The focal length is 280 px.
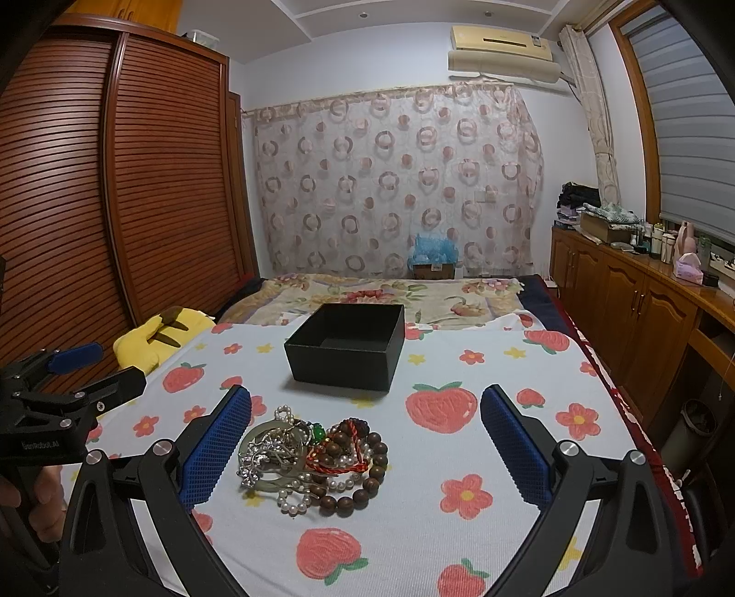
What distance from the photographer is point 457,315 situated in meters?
1.12

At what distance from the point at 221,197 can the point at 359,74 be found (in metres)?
1.54

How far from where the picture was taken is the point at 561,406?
0.25 metres

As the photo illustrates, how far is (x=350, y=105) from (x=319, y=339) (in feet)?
6.95

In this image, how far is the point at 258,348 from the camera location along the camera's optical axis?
1.466ft

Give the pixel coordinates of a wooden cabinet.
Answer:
[643,312]

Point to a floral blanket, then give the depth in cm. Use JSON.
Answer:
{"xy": [391, 294], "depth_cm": 136.4}

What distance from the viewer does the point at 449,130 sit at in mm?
1733

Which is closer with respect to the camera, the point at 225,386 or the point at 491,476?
the point at 491,476

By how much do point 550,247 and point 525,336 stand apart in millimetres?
2034

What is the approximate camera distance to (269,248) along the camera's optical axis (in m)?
2.40

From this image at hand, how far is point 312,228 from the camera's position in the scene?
2246mm

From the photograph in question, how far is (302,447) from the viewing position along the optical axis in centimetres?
23.5

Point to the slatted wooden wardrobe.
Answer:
(92, 207)

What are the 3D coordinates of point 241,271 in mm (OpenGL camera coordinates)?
(-675, 210, -1417)

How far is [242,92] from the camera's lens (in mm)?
1820

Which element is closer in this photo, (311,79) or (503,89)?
(503,89)

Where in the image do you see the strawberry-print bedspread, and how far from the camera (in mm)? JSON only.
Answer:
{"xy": [460, 528], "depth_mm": 160}

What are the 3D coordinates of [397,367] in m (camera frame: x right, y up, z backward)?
(0.041, -0.076, -0.369)

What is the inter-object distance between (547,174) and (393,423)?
228.6cm

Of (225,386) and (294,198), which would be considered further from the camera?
(294,198)
